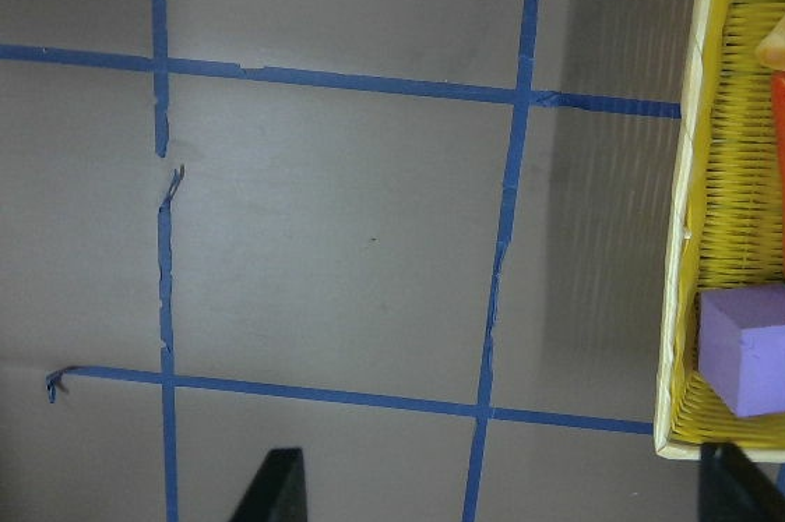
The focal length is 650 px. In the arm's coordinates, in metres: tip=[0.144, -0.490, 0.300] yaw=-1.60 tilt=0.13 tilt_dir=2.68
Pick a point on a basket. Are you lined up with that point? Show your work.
Basket: at (693, 239)
Where the gripper would land: (491, 218)
Error right in the image ≈ 0.127 m
Error up in the image ≈ -0.006 m
Image right, in the arm's axes = (cos(yaw), sin(yaw)) = (cos(-1.60), sin(-1.60)) = (-0.029, -1.000)
Image up, in the arm's axes = (-sin(yaw), cos(yaw)) = (1.000, -0.029)
Move = error right × image right + error up × image up = 0.127 × (-0.029, -1.000) + (-0.006) × (1.000, -0.029) = (-0.010, -0.127) m
Target = tip + move = (0.144, -0.490) + (-0.010, -0.127) = (0.134, -0.617) m
Length of the move = √((-0.010)² + (-0.127)²) = 0.127 m
Lined up (within 0.02 m)? 0.127 ≥ 0.02, so no
